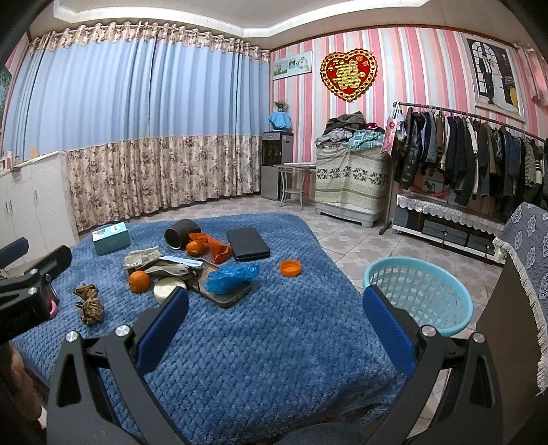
What's the camera's distance to the spot at pixel (352, 326)?
Approximately 0.26 meters.

distance the spot at pixel (333, 113) and the spot at pixel (322, 176)
Approximately 0.97 meters.

Is the spot at pixel (311, 62) in front of the spot at pixel (147, 234), as seen from the camera?
No.

Guess how far the spot at pixel (220, 171) is from the lens.
Approximately 2.86 meters.

